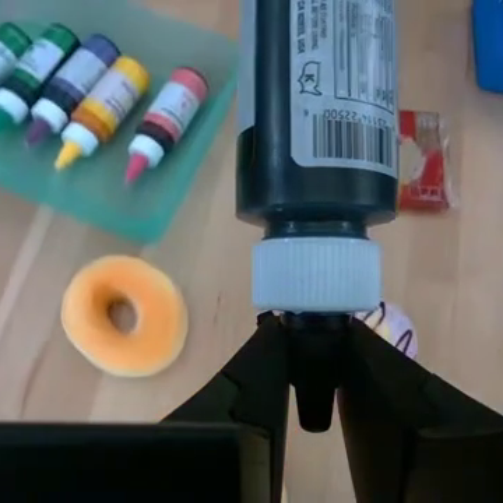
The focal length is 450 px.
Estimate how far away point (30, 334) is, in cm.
35.2
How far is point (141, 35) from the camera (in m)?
0.411
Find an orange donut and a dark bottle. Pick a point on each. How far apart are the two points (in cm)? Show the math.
Orange donut: pixel (136, 354), depth ≈ 32.5 cm
Dark bottle: pixel (319, 99), depth ≈ 9.3 cm
Difference in the image plane ≈ 14.6 cm
Depth difference = 32.5 - 9.3 = 23.2 cm
Total distance = sqrt(difference in the image plane^2 + depth difference^2) = sqrt(14.6^2 + 23.2^2) = 27.4 cm
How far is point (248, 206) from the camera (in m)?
0.098
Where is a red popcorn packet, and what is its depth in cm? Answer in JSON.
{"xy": [424, 179], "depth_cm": 43.2}
